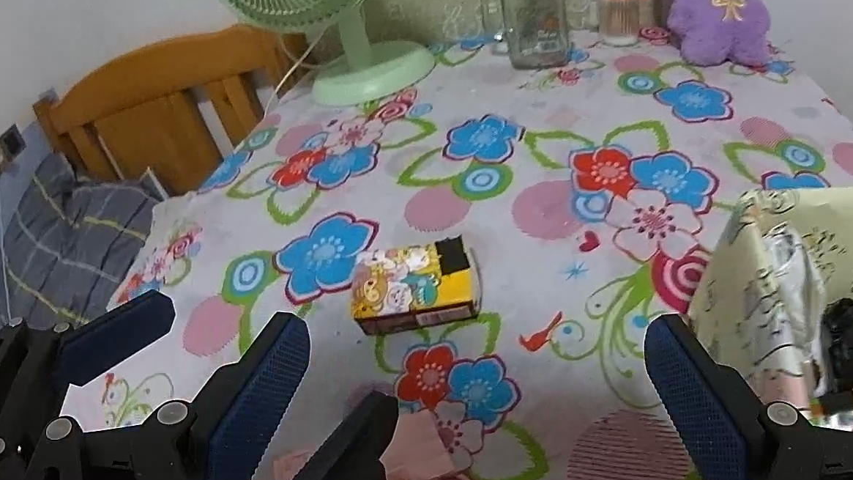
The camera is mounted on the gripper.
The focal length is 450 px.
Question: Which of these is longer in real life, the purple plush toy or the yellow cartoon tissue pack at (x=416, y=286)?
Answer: The purple plush toy

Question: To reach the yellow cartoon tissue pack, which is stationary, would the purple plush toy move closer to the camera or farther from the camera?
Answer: Closer

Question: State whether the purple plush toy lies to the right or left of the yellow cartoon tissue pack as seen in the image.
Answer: Right

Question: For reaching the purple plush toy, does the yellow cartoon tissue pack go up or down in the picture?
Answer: Up

